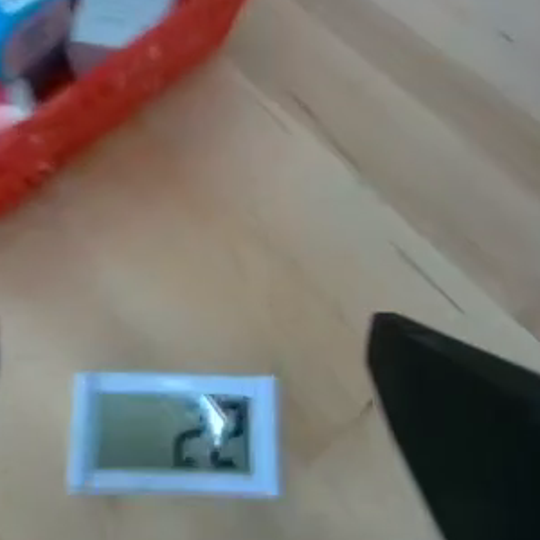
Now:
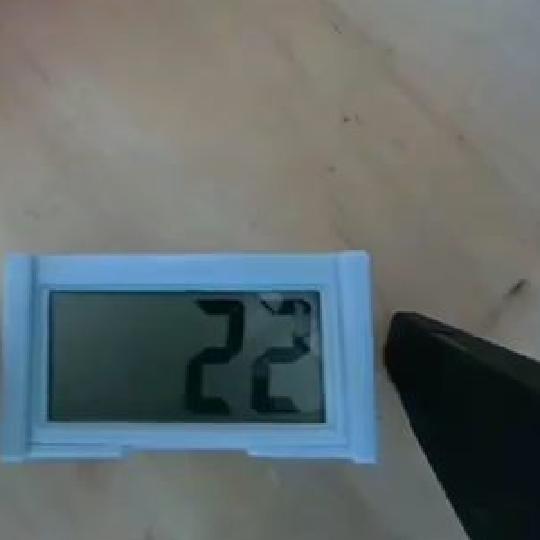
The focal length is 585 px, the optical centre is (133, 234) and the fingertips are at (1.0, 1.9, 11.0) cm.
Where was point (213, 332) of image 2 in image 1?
[190, 420]
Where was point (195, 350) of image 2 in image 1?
[180, 430]
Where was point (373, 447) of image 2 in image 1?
[277, 487]
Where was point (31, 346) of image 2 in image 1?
[88, 424]
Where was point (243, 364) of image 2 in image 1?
[207, 439]
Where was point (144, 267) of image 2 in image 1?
[153, 382]
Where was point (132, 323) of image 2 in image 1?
[145, 413]
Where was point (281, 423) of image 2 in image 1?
[227, 472]
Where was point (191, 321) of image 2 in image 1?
[178, 413]
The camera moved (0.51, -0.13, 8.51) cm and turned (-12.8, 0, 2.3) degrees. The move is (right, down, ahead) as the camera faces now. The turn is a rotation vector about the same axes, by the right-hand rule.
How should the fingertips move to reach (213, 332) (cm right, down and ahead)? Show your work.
Same point in image 1: (190, 420)
Lens distortion: small
With the camera's turn undone = (190, 420) rotated by (12.8, 0, -2.3) degrees = (192, 281)
Disparity in y = 281 − 332 = -51 px
Pixels from centre = 281 − 234 = 47 px
Depth = (focal length × move down − pixels from centre × move ahead) / disparity = (585 × (-0.13) − 47 × 8.51) / (-51) = (-76.05 − 399.97) / (-51) = -476.02 / (-51) = 9.3 cm
Right of the camera = (x − centre x) × depth / focal length = (213 − 133) × 9.3 / 585 = 1.3 cm
Down from the camera = (y − centre y) × depth / focal length = (332 − 234) × 9.3 / 585 = 1.6 cm
Offset = (right, down, depth) − fingertips = (1.3, 1.6, 9.3) − (1.0, 1.9, 11.0) = (0.3, -0.3, -1.7) cm
Between the fingers? yes
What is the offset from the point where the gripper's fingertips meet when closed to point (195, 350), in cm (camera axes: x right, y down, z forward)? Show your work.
Same point in image 1: (180, 430)
Lens distortion: small
With the camera's turn undone = (180, 430) rotated by (12.8, 0, -2.3) degrees = (183, 291)
Disparity in y = 291 − 350 = -59 px
Pixels from centre = 291 − 234 = 57 px
Depth = (focal length × move down − pixels from centre × move ahead) / disparity = (585 × (-0.13) − 57 × 8.51) / (-59) = (-76.05 − 485.07) / (-59) = -561.12 / (-59) = 9.5 cm
Right of the camera = (x − centre x) × depth / focal length = (195 − 133) × 9.5 / 585 = 1.0 cm
Down from the camera = (y − centre y) × depth / focal length = (350 − 234) × 9.5 / 585 = 1.9 cm
Offset = (right, down, depth) − fingertips = (1.0, 1.9, 9.5) − (1.0, 1.9, 11.0) = (0.0, 0.0, -1.5) cm
Between the fingers? yes
